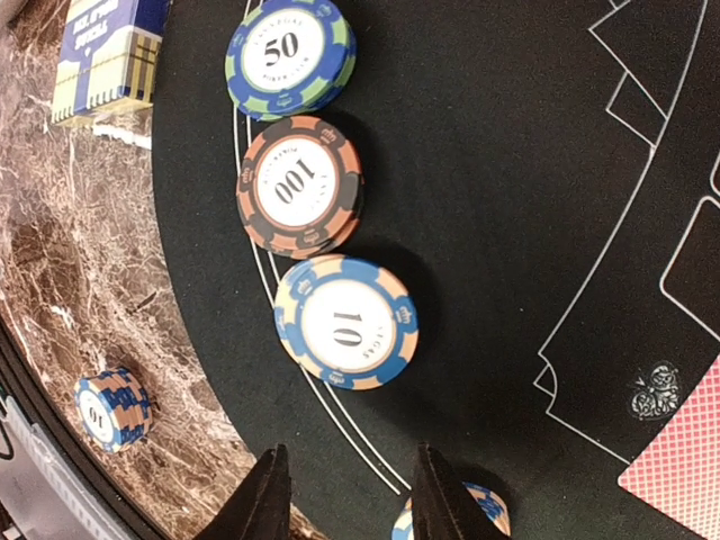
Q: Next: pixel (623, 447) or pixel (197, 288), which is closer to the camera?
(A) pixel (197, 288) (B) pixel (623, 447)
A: B
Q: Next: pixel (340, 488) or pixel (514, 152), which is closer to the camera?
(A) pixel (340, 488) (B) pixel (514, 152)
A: B
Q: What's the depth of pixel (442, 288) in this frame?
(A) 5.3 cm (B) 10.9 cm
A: B
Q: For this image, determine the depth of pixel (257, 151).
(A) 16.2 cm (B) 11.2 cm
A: B
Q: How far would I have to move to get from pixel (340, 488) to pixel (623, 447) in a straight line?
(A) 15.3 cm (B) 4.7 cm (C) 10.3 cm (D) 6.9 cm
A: C
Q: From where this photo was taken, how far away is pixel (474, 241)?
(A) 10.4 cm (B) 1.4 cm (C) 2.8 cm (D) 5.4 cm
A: A
